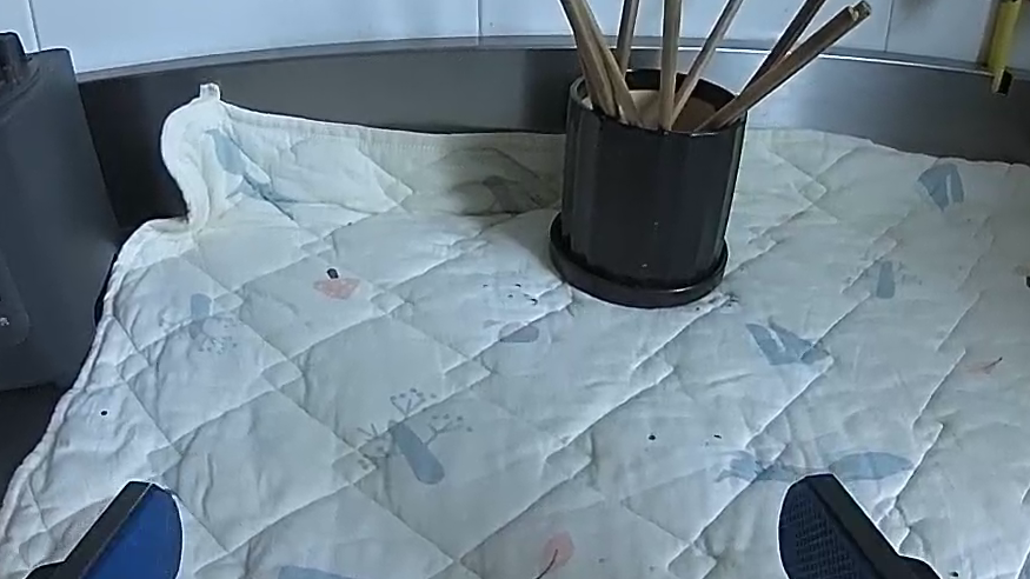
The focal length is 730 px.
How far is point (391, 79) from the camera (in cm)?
47.5
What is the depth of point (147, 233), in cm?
45.5
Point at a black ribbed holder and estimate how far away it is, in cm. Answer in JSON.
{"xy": [636, 237], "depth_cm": 40.4}
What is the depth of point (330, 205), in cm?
49.8
